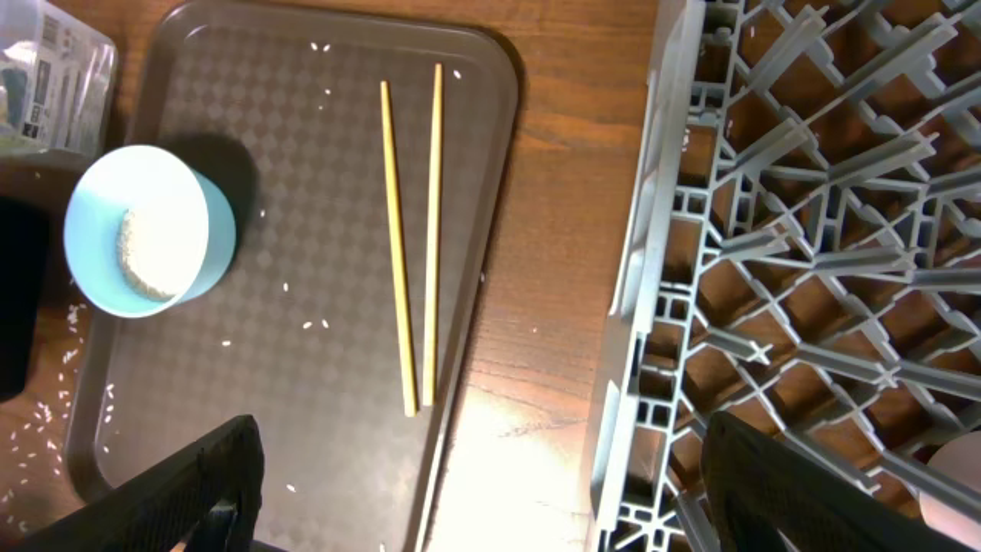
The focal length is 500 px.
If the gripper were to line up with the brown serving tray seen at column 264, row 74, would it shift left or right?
left

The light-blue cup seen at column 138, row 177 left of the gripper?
yes

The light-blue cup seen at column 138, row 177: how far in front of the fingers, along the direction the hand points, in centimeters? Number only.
29.2

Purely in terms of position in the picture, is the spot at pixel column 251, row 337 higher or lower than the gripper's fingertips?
higher

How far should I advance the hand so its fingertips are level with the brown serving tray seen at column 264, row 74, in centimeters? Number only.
33.6

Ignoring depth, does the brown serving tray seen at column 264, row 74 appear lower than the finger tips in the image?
no

